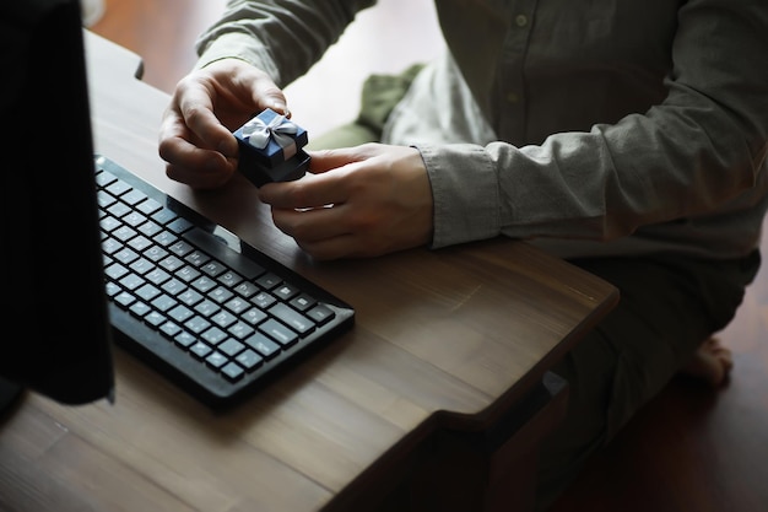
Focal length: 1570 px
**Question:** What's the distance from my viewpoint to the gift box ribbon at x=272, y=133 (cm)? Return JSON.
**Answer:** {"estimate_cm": 135}

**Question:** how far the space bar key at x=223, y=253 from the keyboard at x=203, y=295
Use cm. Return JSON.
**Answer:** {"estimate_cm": 6}

